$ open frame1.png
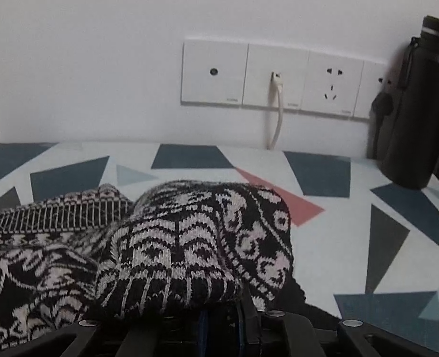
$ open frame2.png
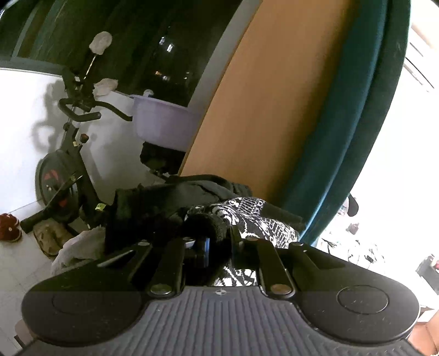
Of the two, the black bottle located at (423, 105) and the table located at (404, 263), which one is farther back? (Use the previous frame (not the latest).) the black bottle
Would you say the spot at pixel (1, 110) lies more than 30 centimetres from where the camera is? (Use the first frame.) yes
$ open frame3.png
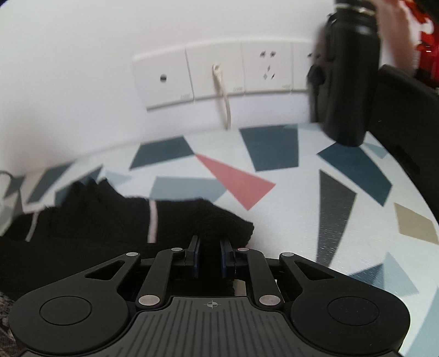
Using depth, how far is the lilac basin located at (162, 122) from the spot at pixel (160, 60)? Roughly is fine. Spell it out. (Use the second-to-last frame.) eighty centimetres
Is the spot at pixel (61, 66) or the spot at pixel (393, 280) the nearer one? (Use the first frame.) the spot at pixel (393, 280)
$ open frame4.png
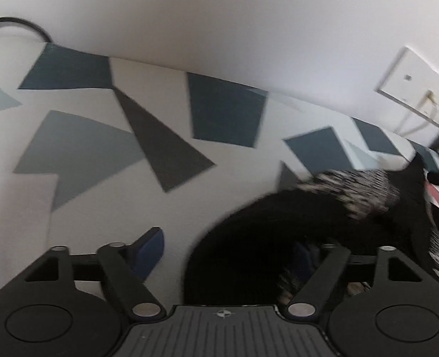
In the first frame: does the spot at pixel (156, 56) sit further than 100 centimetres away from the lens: no
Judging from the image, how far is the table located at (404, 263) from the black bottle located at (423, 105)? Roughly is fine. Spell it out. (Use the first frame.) twenty-three centimetres
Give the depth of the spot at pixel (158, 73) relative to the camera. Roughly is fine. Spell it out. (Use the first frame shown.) forty-eight centimetres
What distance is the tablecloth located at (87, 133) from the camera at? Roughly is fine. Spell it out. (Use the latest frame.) twenty centimetres
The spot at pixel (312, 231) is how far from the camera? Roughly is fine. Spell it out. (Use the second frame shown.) forty-six centimetres
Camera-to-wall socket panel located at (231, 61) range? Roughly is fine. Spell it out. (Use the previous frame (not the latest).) twenty-eight centimetres
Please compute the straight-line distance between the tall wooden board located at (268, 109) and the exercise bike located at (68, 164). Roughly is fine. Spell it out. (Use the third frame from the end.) one hundred twenty-one centimetres
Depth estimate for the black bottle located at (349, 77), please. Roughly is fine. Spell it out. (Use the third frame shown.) twenty-one centimetres
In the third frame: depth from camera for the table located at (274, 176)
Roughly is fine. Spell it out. twenty-six centimetres
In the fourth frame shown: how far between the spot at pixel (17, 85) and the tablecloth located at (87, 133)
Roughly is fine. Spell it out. twelve centimetres
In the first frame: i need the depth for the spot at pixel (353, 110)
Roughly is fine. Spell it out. fifty-one centimetres
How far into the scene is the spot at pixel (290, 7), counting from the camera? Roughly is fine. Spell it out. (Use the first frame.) forty-four centimetres
